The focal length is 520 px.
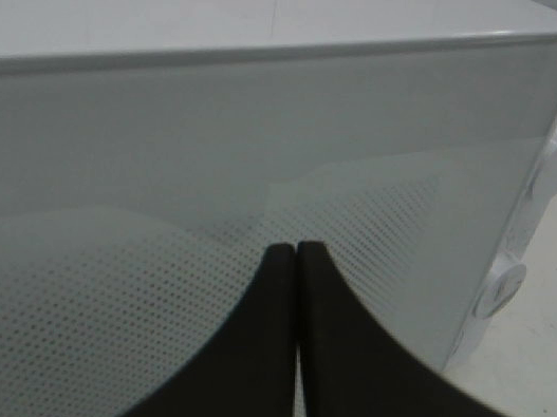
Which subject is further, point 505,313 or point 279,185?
point 505,313

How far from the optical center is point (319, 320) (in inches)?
3.40

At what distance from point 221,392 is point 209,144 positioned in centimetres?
5.6

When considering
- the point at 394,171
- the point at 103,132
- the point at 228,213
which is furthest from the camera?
the point at 394,171

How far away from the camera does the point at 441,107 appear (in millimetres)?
136

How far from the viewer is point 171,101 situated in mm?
100

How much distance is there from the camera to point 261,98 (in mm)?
108

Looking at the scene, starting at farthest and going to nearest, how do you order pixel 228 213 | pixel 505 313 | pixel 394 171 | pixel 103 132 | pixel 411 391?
pixel 505 313 > pixel 394 171 > pixel 228 213 > pixel 103 132 > pixel 411 391

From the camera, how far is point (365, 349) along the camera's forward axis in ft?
0.252

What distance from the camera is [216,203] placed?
0.386 feet

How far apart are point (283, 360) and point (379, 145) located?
7.3 cm

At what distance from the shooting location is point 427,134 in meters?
0.140

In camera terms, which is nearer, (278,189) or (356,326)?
(356,326)

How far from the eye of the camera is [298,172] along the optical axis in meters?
0.125

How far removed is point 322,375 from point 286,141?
0.060 metres

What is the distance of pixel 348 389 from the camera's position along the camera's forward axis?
0.219ft

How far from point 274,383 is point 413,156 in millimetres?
91

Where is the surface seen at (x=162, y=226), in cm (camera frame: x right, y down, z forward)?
(-2.5, 0.4, 11.4)

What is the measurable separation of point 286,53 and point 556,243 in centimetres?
44.7

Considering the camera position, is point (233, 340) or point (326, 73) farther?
point (326, 73)

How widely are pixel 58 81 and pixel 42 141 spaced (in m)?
0.011

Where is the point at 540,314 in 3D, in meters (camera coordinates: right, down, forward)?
(0.197, 0.079, 0.397)

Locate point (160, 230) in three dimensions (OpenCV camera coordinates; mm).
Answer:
(-26, 5, 115)
